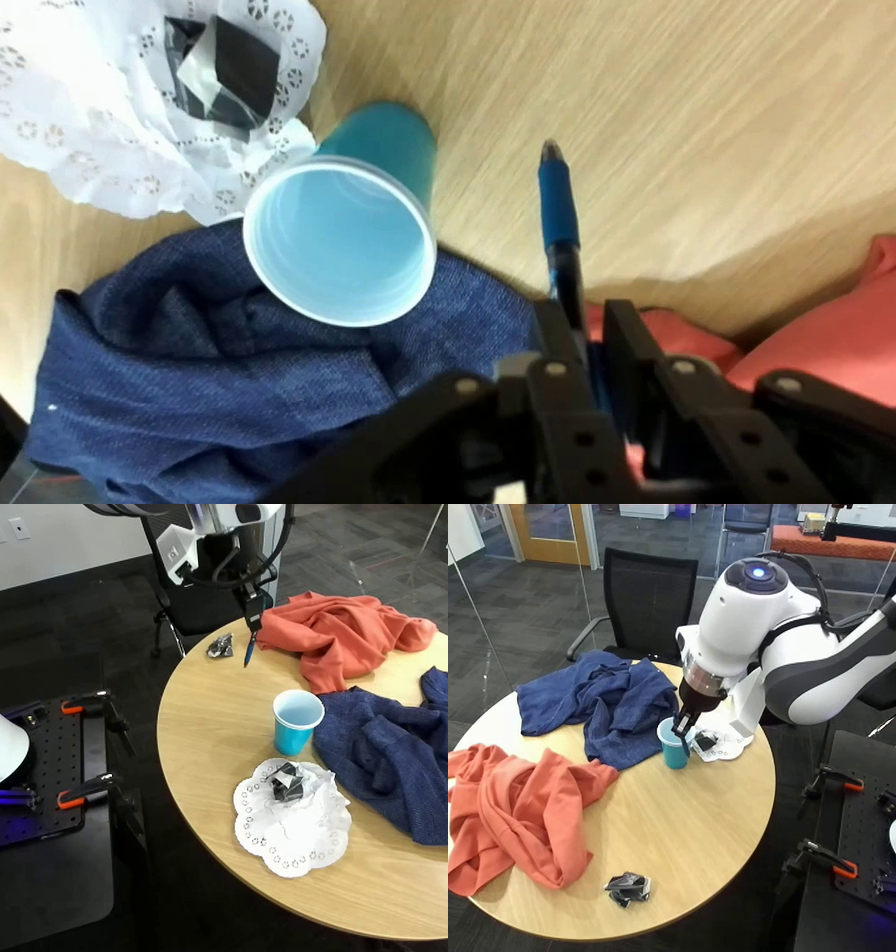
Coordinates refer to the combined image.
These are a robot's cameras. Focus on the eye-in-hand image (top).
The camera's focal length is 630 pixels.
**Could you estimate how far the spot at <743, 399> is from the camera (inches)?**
5

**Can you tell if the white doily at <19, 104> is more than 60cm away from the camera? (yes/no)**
No

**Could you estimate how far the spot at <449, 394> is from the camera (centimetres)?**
12

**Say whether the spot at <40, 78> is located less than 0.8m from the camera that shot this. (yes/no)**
Yes

